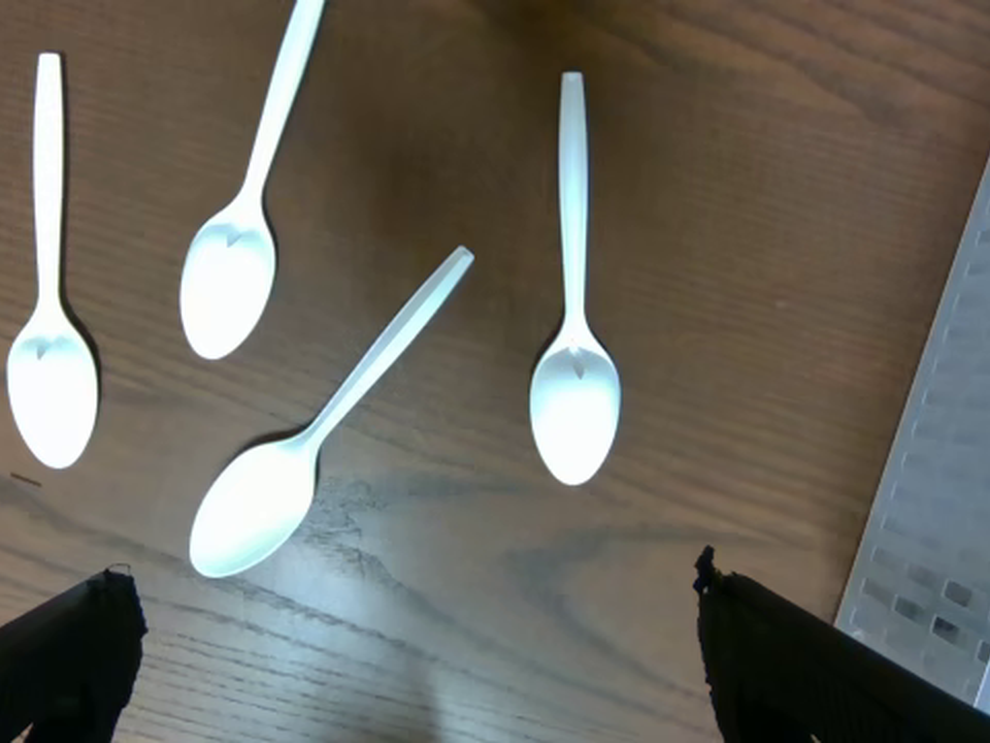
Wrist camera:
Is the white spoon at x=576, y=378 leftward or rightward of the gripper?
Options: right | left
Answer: right
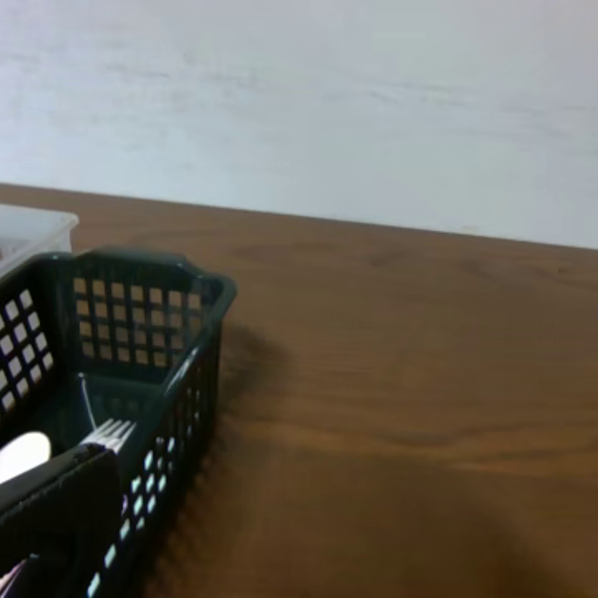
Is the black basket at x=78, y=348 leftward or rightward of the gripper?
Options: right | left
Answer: left
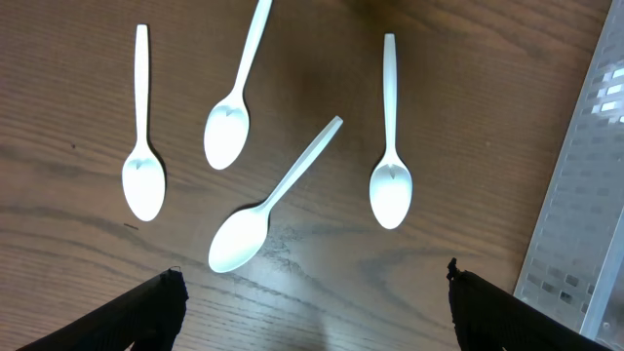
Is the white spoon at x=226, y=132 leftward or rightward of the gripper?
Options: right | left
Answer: left
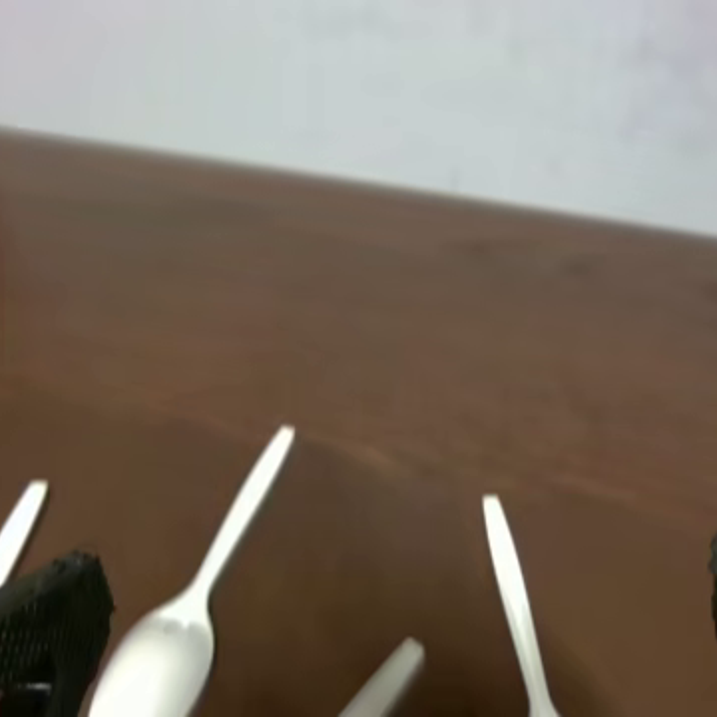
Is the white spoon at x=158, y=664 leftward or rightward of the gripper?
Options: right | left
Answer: left
